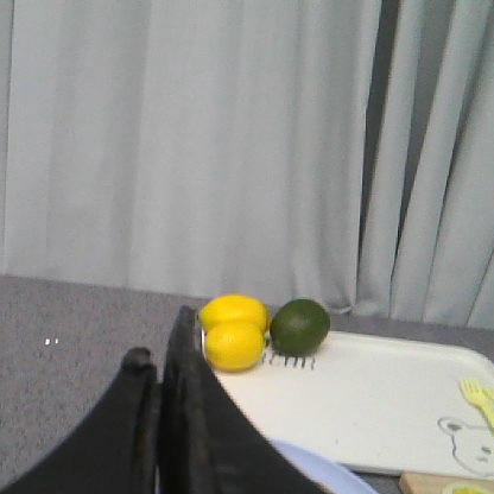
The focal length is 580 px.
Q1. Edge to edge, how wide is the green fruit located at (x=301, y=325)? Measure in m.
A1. 0.072

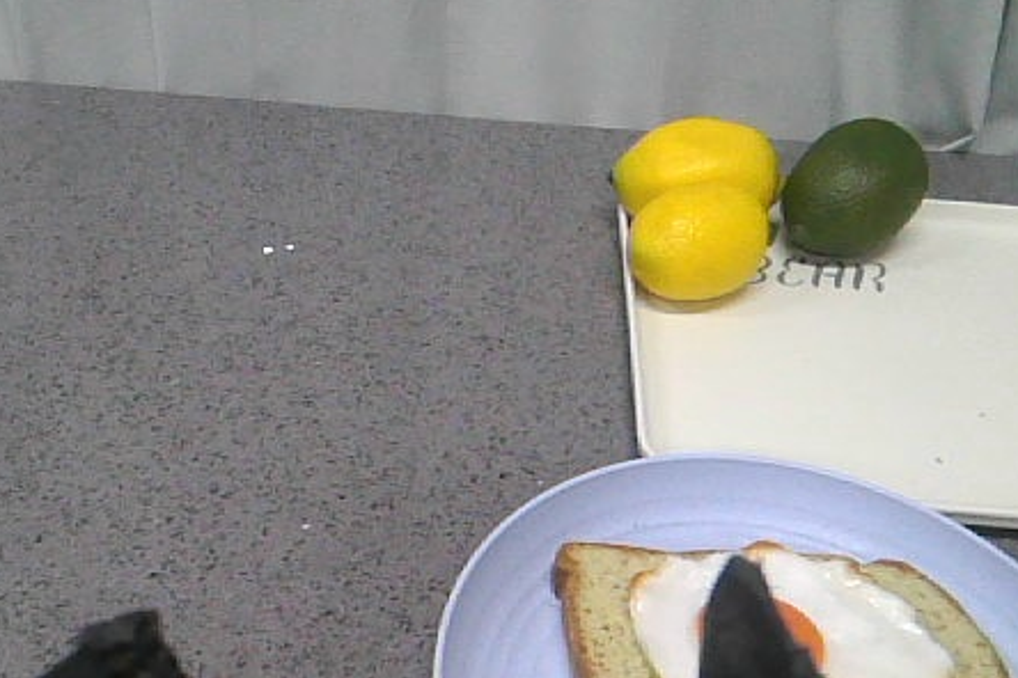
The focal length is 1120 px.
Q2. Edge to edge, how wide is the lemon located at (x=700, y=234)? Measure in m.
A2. 0.067

